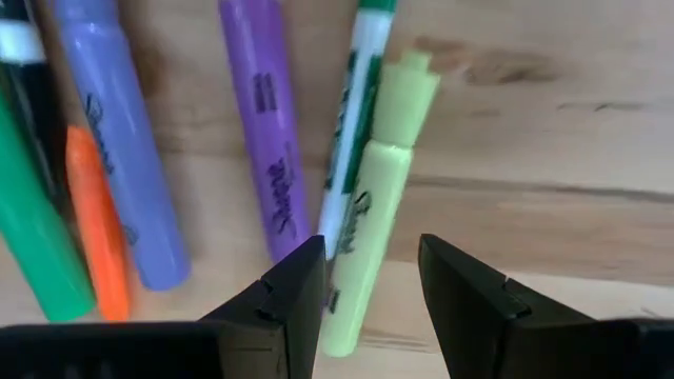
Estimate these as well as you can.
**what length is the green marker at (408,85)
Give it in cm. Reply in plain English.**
I make the green marker at (408,85) about 12.4 centimeters.

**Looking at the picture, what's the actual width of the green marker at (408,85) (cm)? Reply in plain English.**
My estimate is 1.6 centimeters.

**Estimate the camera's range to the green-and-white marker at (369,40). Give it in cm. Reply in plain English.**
It's 10.6 centimeters away.

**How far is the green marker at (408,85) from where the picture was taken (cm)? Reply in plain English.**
10.7 centimeters from the camera.

